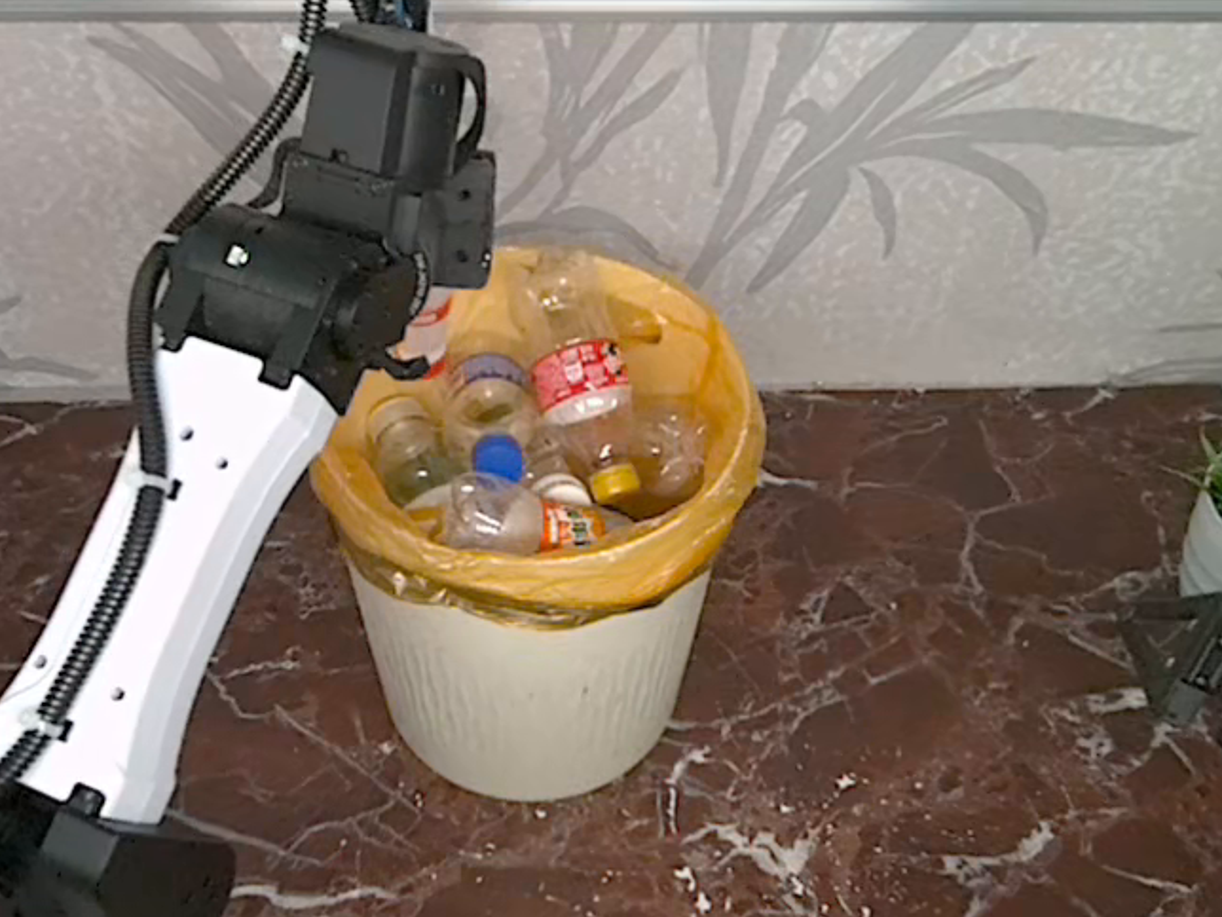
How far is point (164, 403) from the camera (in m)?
0.53
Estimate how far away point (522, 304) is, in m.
0.90
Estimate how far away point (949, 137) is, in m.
1.08
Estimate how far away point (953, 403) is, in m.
1.24
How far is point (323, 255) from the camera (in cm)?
54.2
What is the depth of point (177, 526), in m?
0.52
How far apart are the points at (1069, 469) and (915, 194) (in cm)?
27.2
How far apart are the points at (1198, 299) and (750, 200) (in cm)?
40.7
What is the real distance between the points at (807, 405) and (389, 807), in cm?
51.9
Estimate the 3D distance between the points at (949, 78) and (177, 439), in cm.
74.4
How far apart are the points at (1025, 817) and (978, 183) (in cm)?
49.7
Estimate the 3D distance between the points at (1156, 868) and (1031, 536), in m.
0.29
